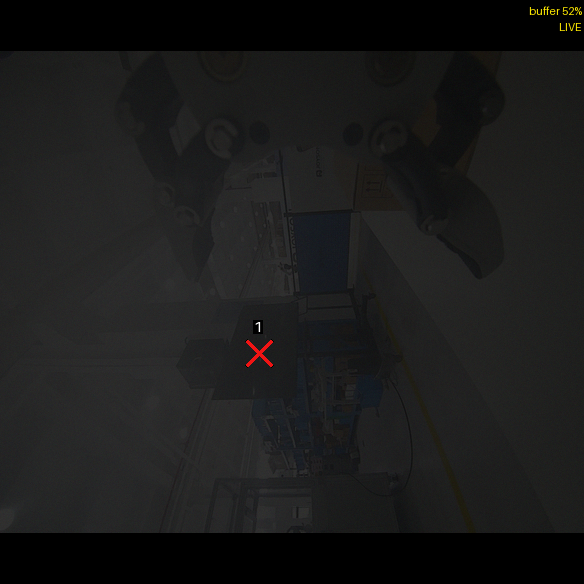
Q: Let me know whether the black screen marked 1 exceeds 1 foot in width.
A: yes
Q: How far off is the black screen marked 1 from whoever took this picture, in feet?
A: approx. 7.9 feet
